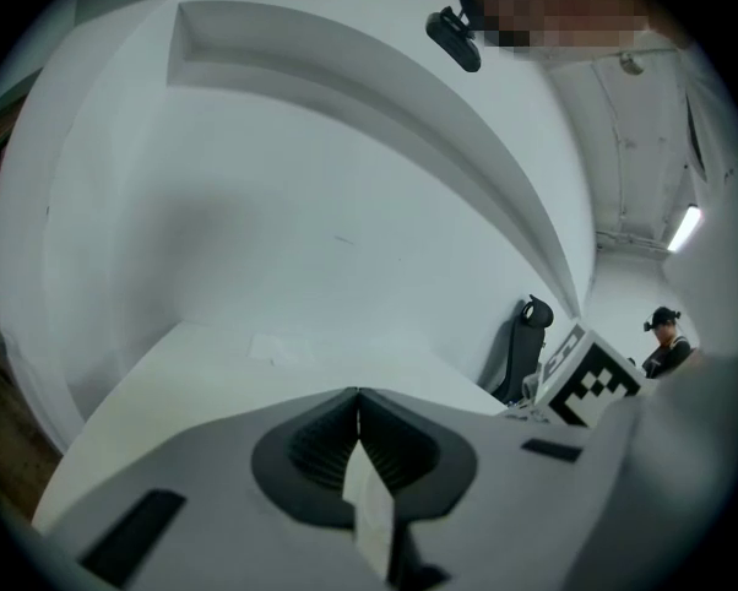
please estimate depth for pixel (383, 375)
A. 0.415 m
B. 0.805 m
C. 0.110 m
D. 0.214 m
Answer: A
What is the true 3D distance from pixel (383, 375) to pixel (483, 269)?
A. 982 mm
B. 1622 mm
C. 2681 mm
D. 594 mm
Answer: D
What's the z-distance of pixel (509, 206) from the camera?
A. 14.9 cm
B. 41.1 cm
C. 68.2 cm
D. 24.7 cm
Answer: C
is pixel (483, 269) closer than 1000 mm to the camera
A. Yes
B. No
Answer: A
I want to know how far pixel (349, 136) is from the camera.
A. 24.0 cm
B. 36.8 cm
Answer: B
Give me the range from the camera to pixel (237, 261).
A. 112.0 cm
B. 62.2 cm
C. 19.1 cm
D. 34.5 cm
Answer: D
